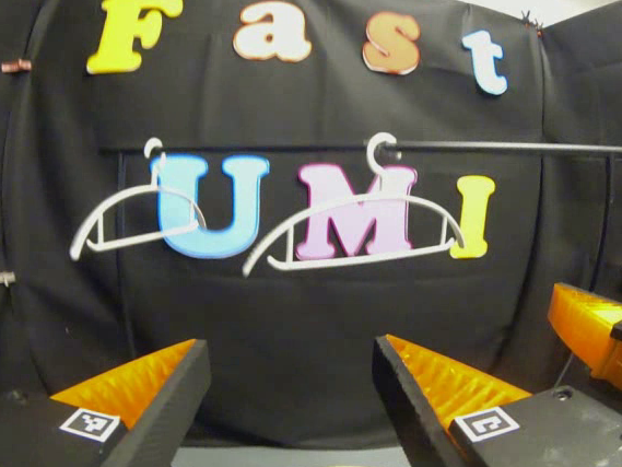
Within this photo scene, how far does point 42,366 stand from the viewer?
0.846 metres

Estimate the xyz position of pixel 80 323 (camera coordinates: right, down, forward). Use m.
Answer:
(-0.725, 0.363, 0.919)

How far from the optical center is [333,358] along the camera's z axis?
1.044 meters

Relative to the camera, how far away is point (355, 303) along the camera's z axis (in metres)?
1.022

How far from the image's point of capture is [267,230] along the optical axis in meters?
0.979

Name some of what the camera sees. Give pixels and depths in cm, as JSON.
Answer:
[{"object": "black stand", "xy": [526, 149], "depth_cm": 40.6}]

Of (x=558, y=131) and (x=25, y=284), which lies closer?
(x=25, y=284)

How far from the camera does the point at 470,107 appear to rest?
3.305 feet

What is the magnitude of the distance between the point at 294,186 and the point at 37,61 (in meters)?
0.981

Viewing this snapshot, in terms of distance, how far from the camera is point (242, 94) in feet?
2.962

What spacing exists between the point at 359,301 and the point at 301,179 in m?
0.441

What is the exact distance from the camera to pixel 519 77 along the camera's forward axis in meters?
1.014

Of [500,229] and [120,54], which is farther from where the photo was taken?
[500,229]

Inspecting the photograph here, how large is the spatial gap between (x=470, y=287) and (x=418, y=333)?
244 millimetres

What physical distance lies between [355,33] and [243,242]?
32.07 inches

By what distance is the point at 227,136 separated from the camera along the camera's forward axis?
91.7 centimetres

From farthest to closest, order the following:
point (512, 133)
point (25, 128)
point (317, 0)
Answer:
1. point (512, 133)
2. point (317, 0)
3. point (25, 128)

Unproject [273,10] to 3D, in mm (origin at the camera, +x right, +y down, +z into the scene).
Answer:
(-108, -777, 871)
